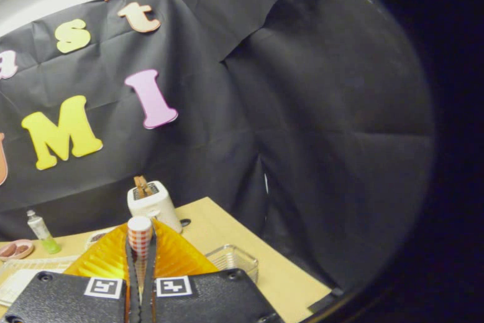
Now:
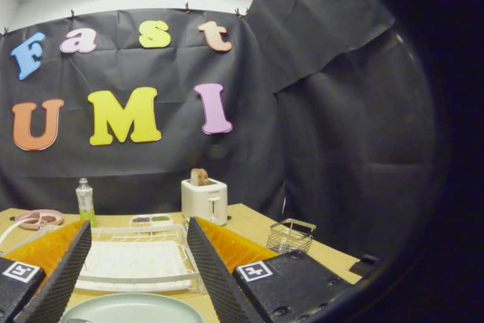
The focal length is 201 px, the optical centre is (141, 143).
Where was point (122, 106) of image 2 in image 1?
[55, 123]
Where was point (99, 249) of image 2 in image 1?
hidden
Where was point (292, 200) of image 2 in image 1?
[273, 176]
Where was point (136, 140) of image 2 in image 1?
[79, 155]
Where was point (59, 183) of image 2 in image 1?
[26, 212]
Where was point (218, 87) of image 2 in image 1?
[151, 73]
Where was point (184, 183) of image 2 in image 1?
[130, 194]
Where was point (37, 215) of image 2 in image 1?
[14, 246]
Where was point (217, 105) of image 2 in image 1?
[154, 94]
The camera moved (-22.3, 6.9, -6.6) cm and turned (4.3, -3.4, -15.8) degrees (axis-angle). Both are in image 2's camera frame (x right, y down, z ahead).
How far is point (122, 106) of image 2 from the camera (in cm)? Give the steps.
Same point in image 1: (55, 123)
Lens distortion: too large to triangulate
Estimated depth ≈ 98.5 cm
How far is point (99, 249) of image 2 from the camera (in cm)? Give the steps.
Same point in image 1: hidden, so can't triangulate
Estimated depth ≈ 44.5 cm
